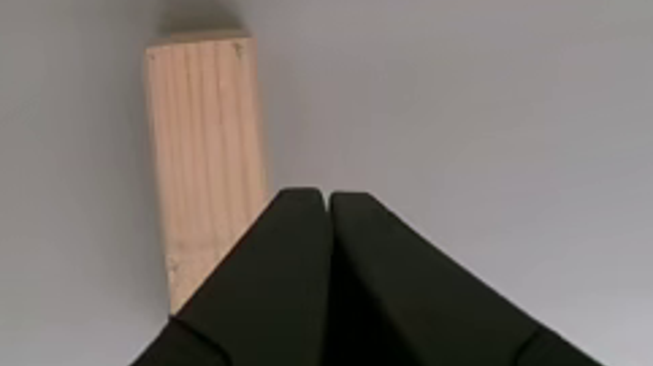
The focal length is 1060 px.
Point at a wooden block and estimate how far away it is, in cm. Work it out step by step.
Location: (204, 107)
Edges: (158, 177), (263, 166)
Span in pixels = √((263 − 158)² + (177 − 166)²) = 106 px
Actual span ≈ 3.5 cm
Distance from the camera = focal length × actual span / span in pixels = 1060 × 3.5 / 106 = 35.0 cm
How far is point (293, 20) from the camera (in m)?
0.407
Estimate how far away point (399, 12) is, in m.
0.407
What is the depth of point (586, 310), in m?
0.420
